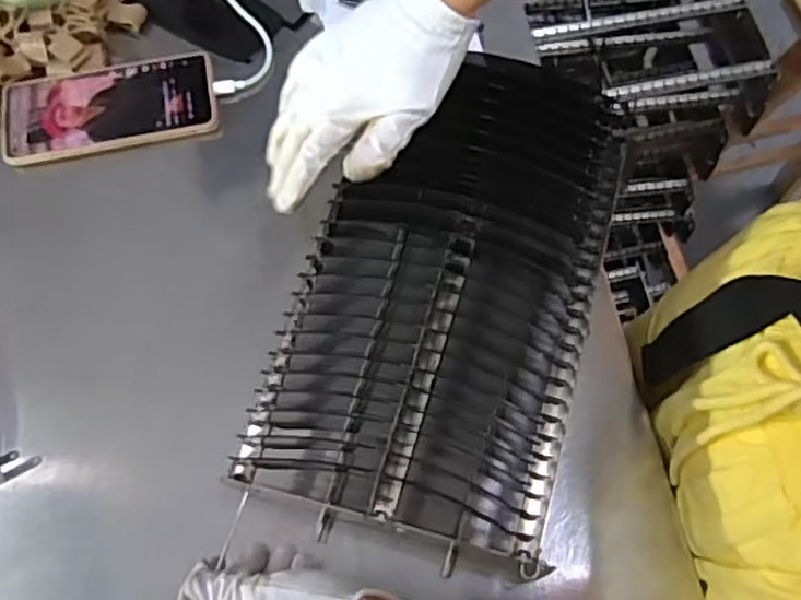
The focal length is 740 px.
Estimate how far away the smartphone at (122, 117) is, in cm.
59.8
